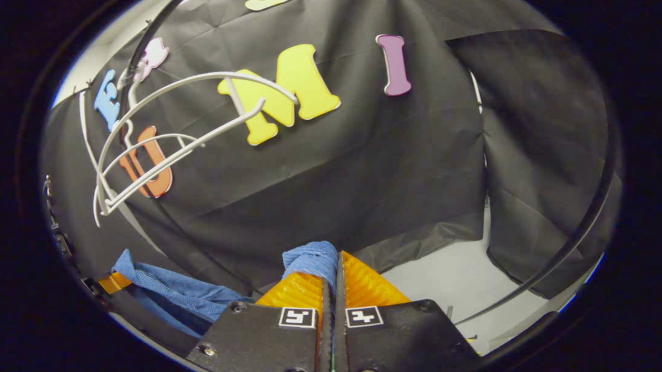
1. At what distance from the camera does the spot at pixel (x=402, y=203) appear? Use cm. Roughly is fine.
86
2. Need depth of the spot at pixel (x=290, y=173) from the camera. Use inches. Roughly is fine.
27
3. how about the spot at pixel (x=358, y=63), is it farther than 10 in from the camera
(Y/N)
Y
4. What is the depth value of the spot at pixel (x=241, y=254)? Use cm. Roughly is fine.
78
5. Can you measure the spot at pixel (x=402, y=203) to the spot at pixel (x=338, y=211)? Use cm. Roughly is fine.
30
